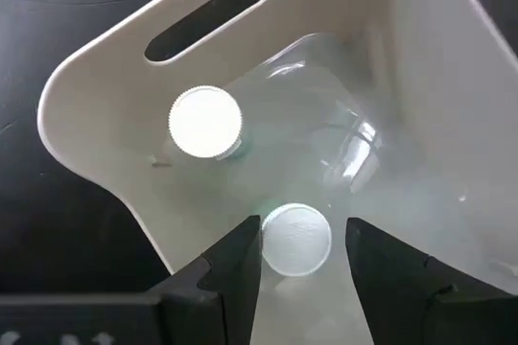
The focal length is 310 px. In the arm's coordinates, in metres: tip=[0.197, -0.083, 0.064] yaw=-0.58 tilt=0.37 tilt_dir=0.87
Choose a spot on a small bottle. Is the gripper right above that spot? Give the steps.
Small bottle: at (296, 239)
Where the gripper would land: (305, 229)
Gap right in the picture ≈ -0.004 m
Gap up in the picture ≈ -0.001 m
Picture right, in the arm's axes = (cos(yaw), sin(yaw)) = (cos(-0.58), sin(-0.58)) = (0.836, -0.548)
Picture up, in the arm's axes = (-sin(yaw), cos(yaw)) = (0.548, 0.836)
Move = gap right × picture right + gap up × picture up = -0.004 × (0.836, -0.548) + (-0.001) × (0.548, 0.836) = (-0.004, 0.001) m
Goal = tip + move = (0.197, -0.083) + (-0.004, 0.001) = (0.193, -0.082) m
Distance to move = √((-0.004)² + 0.001²) = 0.004 m
Lined up (within 0.02 m)? 0.004 < 0.02, so yes
